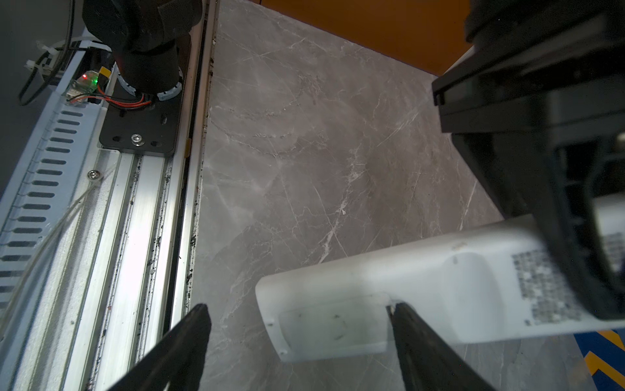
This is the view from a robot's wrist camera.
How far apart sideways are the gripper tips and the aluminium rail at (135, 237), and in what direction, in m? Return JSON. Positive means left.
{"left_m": 0.169}
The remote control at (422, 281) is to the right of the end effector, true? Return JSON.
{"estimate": true}
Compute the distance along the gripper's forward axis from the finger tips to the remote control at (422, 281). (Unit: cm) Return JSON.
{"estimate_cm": 0.8}
